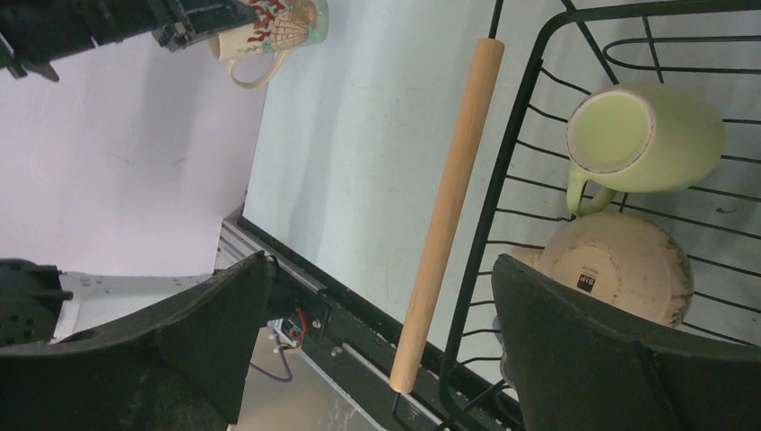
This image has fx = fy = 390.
<question>Would cropping away the left half of the photo leave the tan cup at column 611, row 256 in it? Answer in JSON.</question>
<answer>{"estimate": "yes"}</answer>
<question>A scanner reads this picture one horizontal line at a time, beginning with the top line. Which of the tan cup at column 611, row 256 or the yellow-green cup at column 645, row 139 does it reach first? Answer in JSON.</question>
<answer>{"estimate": "the yellow-green cup"}</answer>
<question>Where, left or right, would the yellow-green cup at column 645, row 139 be in a left-right mirrored copy of the picture? Answer in JSON.</question>
<answer>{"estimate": "left"}</answer>
